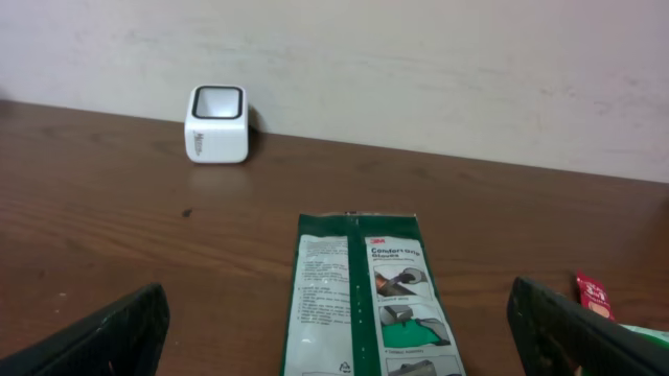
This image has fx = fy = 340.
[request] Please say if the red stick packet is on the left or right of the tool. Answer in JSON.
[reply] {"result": "right"}
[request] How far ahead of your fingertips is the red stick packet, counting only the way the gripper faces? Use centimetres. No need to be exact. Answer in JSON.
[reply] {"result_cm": 19}
